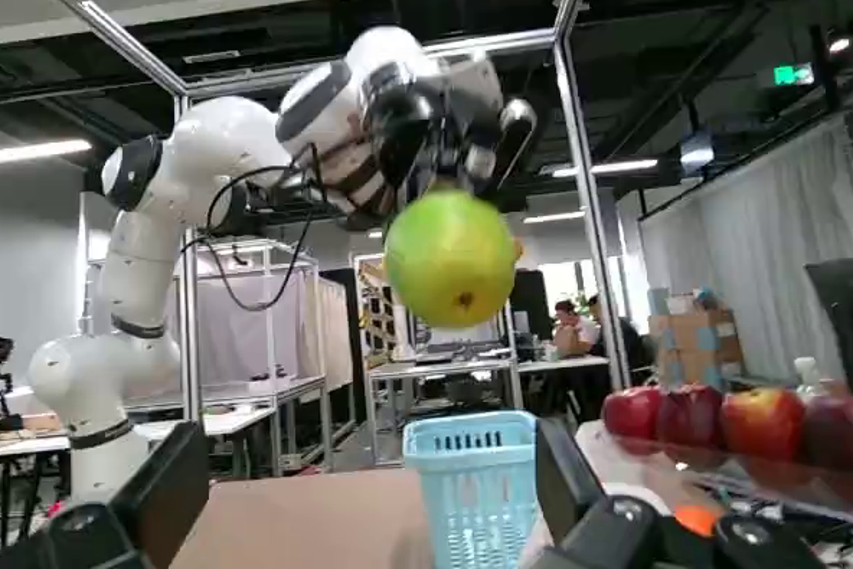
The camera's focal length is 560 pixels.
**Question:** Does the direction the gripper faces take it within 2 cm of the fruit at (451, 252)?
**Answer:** No

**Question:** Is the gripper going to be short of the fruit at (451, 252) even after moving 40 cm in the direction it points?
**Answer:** No

